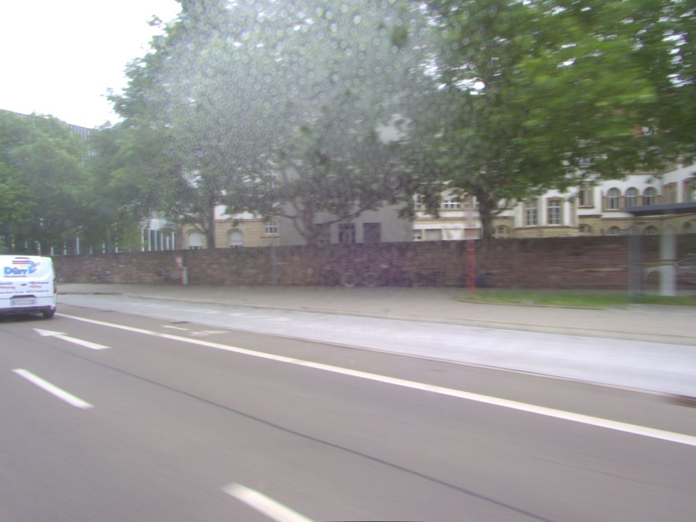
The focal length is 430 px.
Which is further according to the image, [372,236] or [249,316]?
[372,236]

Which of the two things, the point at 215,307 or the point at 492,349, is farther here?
the point at 215,307

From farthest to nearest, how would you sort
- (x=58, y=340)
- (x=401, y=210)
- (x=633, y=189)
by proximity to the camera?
(x=633, y=189) > (x=401, y=210) > (x=58, y=340)

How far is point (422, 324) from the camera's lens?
10.9 meters

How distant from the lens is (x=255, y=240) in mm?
48706

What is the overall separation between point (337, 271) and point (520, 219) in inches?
1223

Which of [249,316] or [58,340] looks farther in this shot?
[249,316]

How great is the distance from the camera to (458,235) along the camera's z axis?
48.7 meters

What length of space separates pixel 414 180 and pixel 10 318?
19.7 m

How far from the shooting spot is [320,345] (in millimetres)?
8900

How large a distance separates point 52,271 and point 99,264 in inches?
891

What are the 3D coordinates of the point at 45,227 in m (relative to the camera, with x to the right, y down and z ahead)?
(-32.15, -3.41, 47.49)

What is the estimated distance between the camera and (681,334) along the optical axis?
7.61m

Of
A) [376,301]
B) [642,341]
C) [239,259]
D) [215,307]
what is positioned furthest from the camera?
[239,259]

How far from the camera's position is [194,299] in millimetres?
19097

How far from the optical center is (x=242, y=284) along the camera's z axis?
26.1m

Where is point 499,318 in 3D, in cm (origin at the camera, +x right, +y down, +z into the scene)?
(375, 136, 1036)

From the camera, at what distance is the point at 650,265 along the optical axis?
17416 mm

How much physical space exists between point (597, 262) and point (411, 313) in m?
11.2

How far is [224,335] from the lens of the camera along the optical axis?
10336 millimetres

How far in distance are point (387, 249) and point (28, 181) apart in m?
41.1

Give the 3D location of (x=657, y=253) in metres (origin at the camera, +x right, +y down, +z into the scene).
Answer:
(13.05, -0.30, 17.31)

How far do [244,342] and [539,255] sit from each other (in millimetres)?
14651
